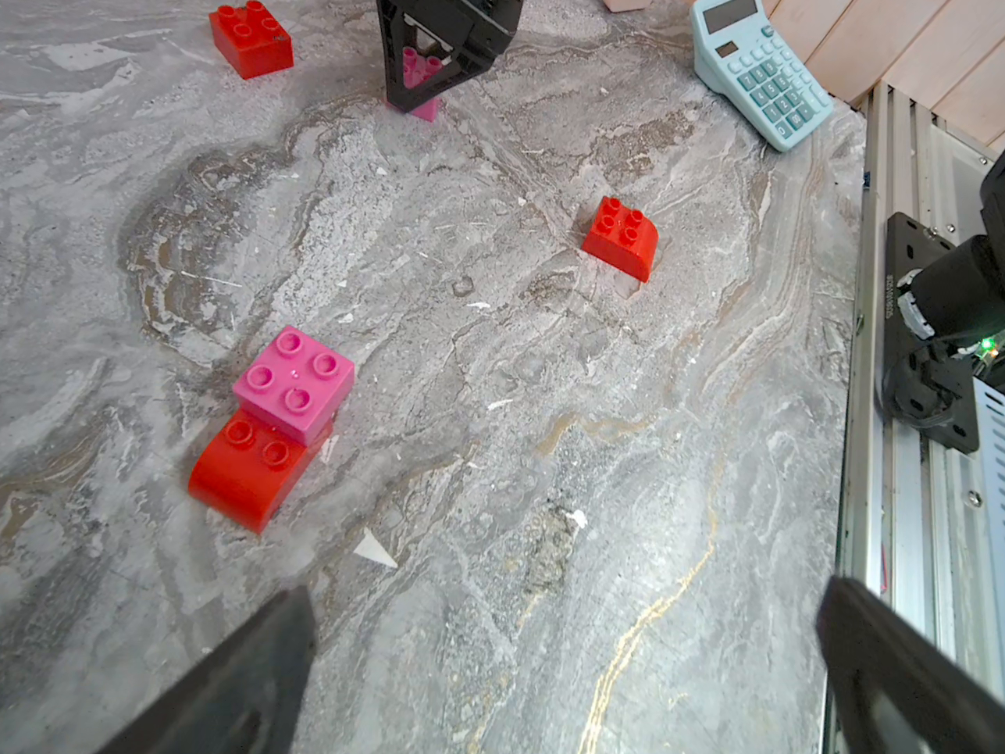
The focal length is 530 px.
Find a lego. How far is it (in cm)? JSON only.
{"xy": [255, 44], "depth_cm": 30.2}
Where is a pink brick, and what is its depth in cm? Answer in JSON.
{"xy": [292, 389], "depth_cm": 19.9}
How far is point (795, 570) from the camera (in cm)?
27.7
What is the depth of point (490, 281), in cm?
30.0
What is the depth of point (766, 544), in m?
0.279
